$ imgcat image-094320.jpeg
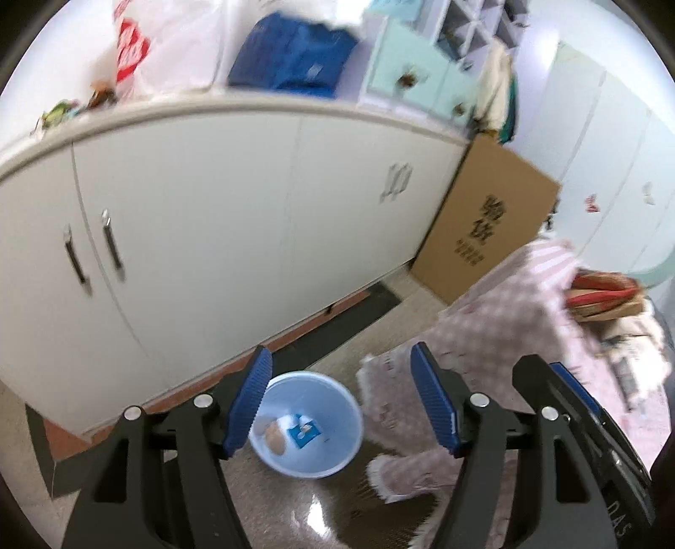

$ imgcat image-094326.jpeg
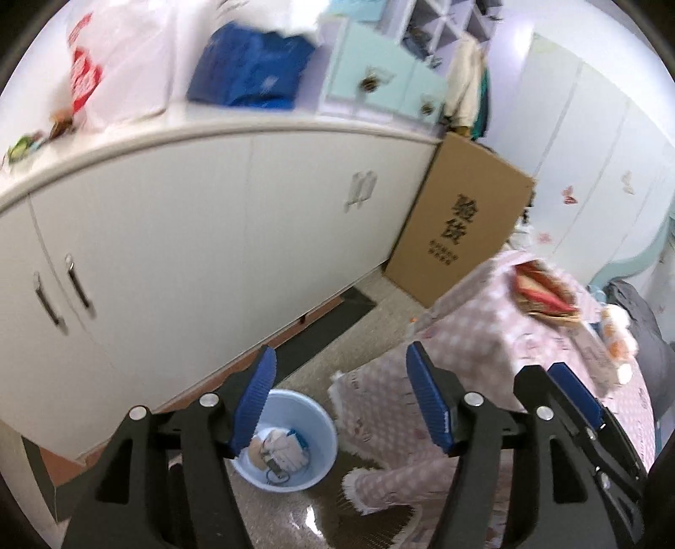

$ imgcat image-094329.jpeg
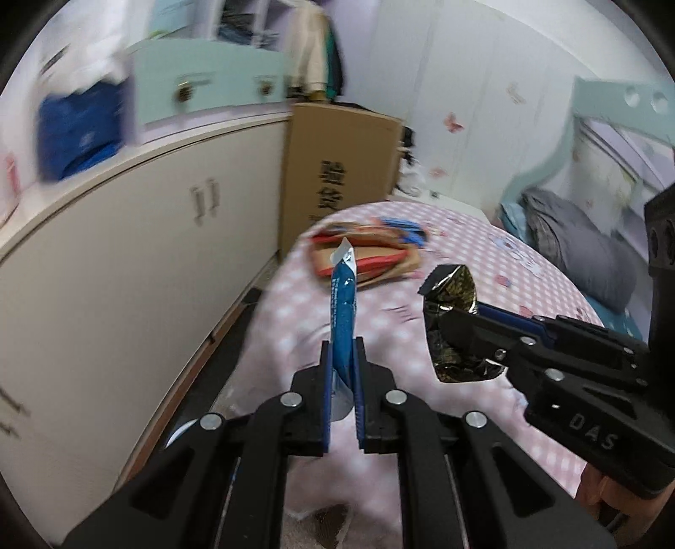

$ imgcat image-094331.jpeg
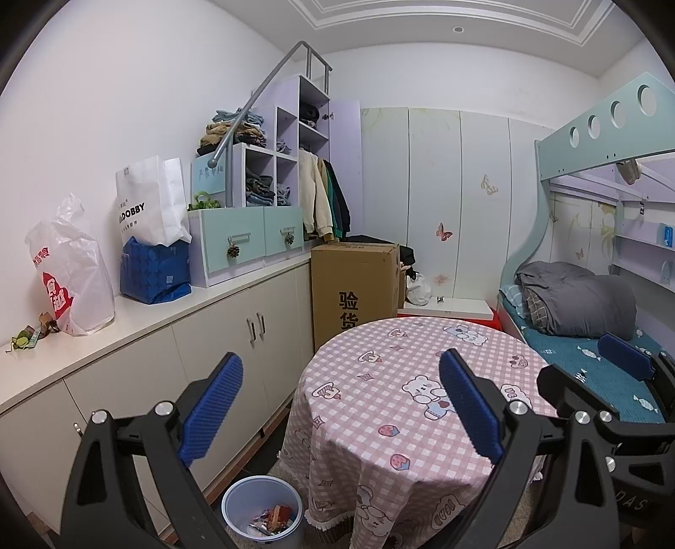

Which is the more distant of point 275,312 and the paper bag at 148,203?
Comparing the paper bag at 148,203 and point 275,312, the more distant object is point 275,312.
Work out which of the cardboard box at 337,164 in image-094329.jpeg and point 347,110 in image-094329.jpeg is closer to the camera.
Of the cardboard box at 337,164 in image-094329.jpeg and point 347,110 in image-094329.jpeg, the camera is closer to point 347,110 in image-094329.jpeg.
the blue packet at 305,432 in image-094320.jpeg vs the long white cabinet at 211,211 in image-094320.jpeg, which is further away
Of the blue packet at 305,432 in image-094320.jpeg and the long white cabinet at 211,211 in image-094320.jpeg, the one with the larger depth is the blue packet.
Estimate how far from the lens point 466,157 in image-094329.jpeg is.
The depth of point 466,157 in image-094329.jpeg is 139.9 centimeters.
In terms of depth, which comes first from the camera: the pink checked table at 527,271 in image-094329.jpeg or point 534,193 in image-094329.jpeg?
Between the pink checked table at 527,271 in image-094329.jpeg and point 534,193 in image-094329.jpeg, the one closer to the camera is the pink checked table at 527,271 in image-094329.jpeg.
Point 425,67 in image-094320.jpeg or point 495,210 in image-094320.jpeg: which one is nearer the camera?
Looking at point 425,67 in image-094320.jpeg and point 495,210 in image-094320.jpeg, what sits nearer the lens is point 425,67 in image-094320.jpeg.
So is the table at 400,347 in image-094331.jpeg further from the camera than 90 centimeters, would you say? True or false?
False
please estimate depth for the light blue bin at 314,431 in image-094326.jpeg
The depth at the light blue bin at 314,431 in image-094326.jpeg is 59.6 centimeters.
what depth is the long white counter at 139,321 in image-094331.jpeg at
The depth of the long white counter at 139,321 in image-094331.jpeg is 57.8 centimeters.
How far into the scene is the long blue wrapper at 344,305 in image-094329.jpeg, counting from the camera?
The z-distance from the camera to the long blue wrapper at 344,305 in image-094329.jpeg is 13.2 centimeters.
